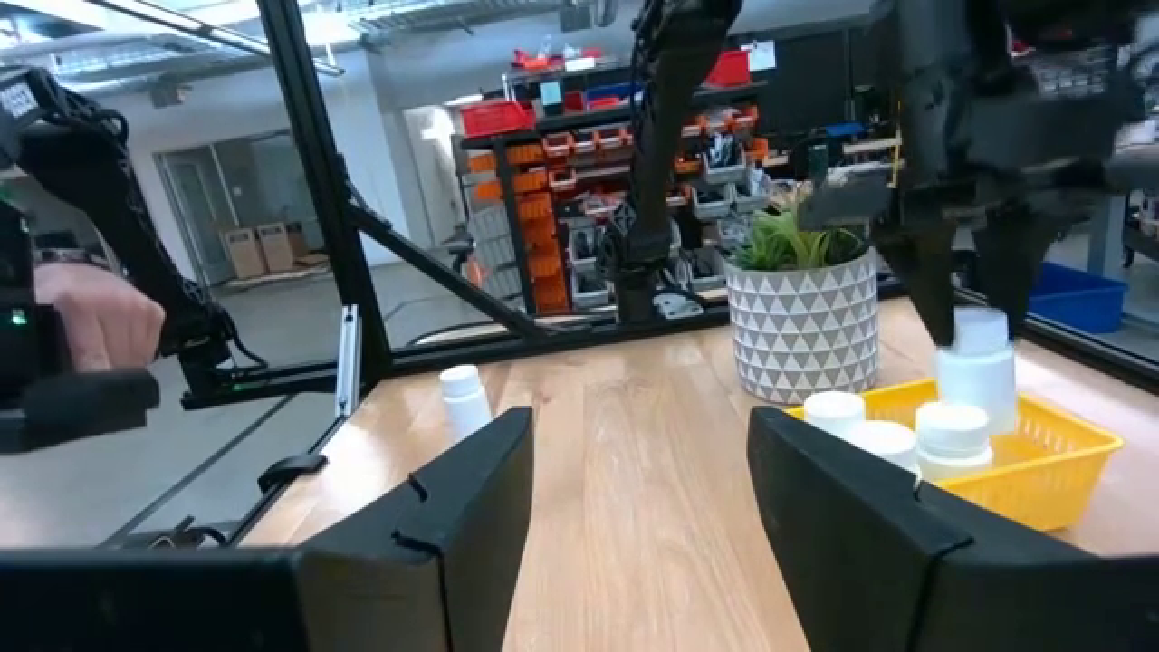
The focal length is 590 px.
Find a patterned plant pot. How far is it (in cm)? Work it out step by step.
Location: (803, 314)
Edges: (733, 335), (878, 323)
Size in pixels = sqrt((878 - 733)^2 + (335 - 323)^2) = 145 px
Physical size: about 12.6 cm
Depth = focal length * physical size / size in pixels = 590 * 12.6 / 145 = 51.3 cm
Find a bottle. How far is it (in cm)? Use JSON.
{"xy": [971, 363], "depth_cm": 34.6}
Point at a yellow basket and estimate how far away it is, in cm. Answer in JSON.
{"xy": [1036, 488], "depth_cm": 31.0}
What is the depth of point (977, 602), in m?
0.052
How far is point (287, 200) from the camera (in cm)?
487.0
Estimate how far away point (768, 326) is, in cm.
51.8
